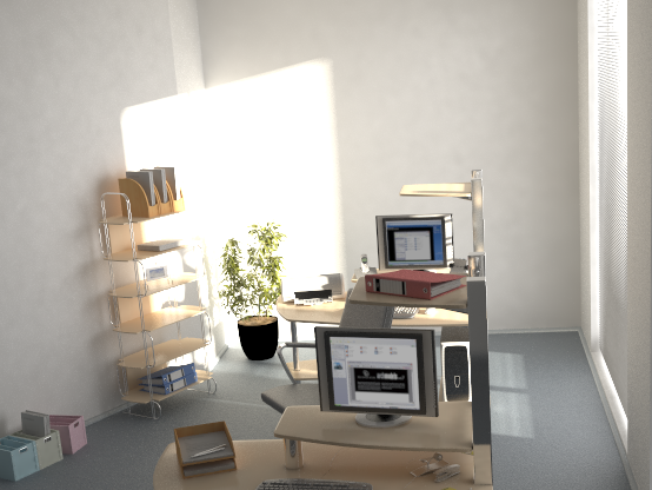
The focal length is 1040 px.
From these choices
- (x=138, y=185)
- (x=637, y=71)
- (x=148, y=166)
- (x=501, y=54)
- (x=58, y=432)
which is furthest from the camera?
(x=501, y=54)

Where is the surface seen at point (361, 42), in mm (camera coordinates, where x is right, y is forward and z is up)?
(291, 8406, 1600)

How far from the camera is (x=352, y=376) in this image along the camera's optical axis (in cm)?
437

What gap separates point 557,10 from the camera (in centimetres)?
814

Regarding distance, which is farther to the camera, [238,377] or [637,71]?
[238,377]

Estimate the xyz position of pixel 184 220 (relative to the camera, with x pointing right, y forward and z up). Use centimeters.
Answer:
(-106, 800, 18)

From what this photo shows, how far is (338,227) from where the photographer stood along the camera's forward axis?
8.73m

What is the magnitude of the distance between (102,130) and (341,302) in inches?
78.7

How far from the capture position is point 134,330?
23.7 feet

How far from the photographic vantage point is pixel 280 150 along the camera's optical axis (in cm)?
867

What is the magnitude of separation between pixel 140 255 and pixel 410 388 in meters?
3.37

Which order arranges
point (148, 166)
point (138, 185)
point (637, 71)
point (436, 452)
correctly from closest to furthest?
point (436, 452)
point (637, 71)
point (138, 185)
point (148, 166)

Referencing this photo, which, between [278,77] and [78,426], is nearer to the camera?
[78,426]

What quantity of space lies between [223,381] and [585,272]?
9.66 ft

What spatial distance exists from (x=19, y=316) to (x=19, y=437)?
0.77 meters

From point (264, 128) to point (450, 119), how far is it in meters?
1.52

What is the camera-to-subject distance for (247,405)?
7405 millimetres

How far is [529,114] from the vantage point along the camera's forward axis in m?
8.33

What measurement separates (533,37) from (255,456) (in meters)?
4.86

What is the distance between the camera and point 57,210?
276 inches

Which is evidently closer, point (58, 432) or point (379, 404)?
point (379, 404)

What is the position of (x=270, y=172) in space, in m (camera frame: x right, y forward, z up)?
(-0.45, 8.72, 0.59)

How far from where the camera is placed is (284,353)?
8588mm
